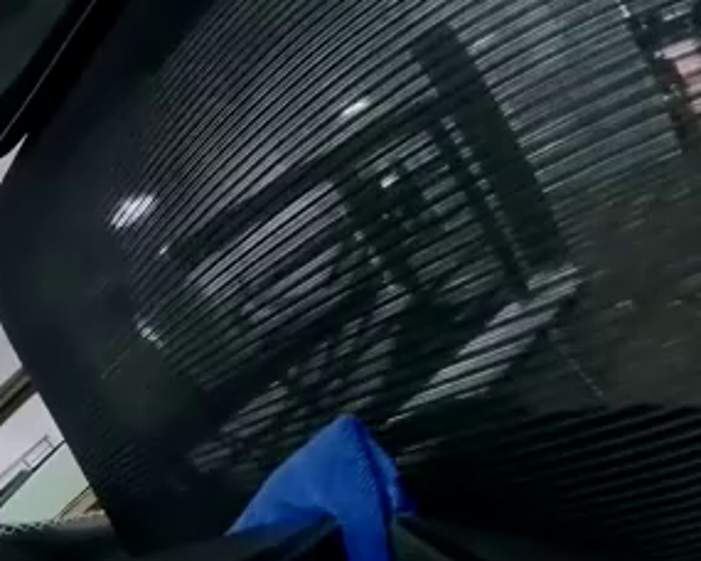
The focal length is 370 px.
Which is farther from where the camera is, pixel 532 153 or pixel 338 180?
pixel 338 180

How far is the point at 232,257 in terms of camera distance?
0.16 m

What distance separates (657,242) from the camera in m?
0.10

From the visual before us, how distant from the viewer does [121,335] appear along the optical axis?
191mm

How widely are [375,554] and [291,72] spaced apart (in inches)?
6.69

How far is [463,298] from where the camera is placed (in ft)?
0.41

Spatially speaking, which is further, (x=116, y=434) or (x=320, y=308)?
(x=116, y=434)

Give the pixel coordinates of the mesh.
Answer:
(554, 151)

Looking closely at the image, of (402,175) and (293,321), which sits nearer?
(402,175)

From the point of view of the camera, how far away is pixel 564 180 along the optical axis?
0.11m

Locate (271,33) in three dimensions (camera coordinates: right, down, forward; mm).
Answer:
(-32, -102, 140)

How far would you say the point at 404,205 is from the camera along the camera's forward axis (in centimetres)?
13.1

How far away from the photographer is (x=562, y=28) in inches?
4.01

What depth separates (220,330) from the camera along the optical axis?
0.17m

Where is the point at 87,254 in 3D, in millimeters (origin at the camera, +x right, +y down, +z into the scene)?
(-154, -19, 196)

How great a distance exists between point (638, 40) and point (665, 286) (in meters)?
0.08

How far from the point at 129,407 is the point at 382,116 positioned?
206mm

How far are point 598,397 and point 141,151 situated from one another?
22.5cm
